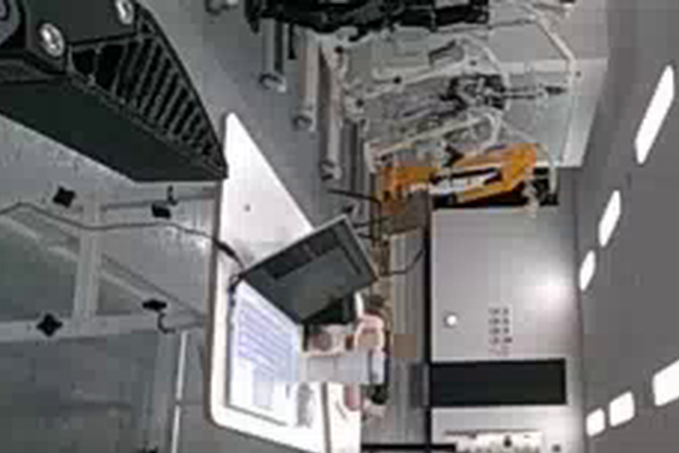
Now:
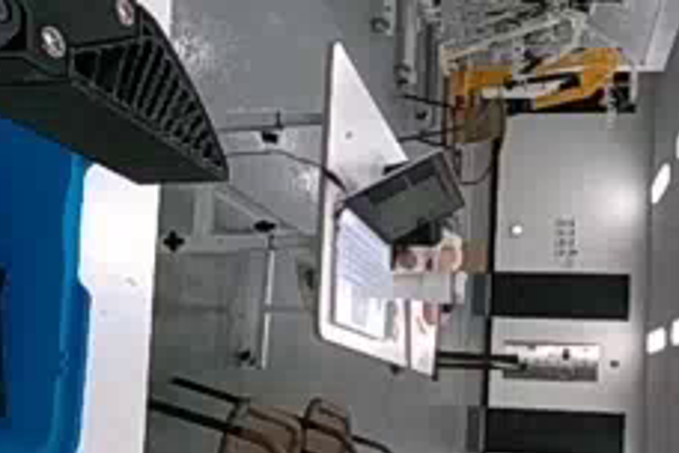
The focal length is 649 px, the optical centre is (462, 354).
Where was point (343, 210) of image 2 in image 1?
[239, 283]
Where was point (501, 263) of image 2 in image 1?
[438, 354]
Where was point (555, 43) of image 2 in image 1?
[476, 140]
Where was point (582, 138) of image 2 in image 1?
[508, 229]
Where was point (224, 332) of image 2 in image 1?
[128, 430]
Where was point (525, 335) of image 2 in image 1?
[465, 424]
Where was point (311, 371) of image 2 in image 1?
out of view
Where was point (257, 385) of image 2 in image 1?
out of view
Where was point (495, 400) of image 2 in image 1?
out of view
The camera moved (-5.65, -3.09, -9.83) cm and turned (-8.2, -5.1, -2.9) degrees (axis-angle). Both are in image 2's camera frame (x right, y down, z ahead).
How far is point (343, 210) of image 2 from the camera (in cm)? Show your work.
In image 1: (239, 283)
Lens distortion: small
Without the rotation = (239, 283) rotated by (8.2, 5.1, 2.9) degrees = (303, 180)
Parallax in x = 303 - 343 = -40 px
Pixels from centre = 303 - 462 = -159 px
Depth = (focal length · move right - pixels from centre · move ahead) / parallax = (649 · (-5.65) - (-159) · (-9.83)) / (-40) = (-3666.85 - 1562.97) / (-40) = -5229.82 / (-40) = 130.7 cm
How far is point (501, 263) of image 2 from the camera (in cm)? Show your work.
In image 1: (438, 354)
Lens distortion: small
Without the rotation = (438, 354) rotated by (8.2, 5.1, 2.9) degrees = (498, 261)
Parallax in x = 498 - 501 = -3 px, too small to triangulate
Depth ≈ 908.0 cm
